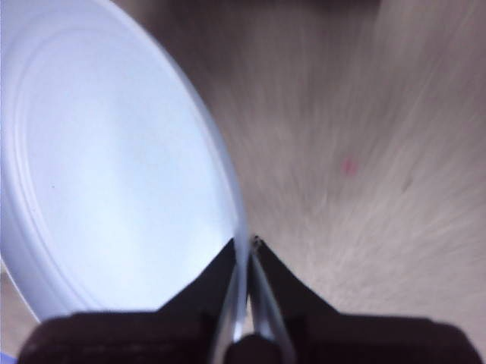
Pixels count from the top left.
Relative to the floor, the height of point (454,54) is 0.0 inches.
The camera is 9.4 inches above the floor.
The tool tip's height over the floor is 4.5 inches.
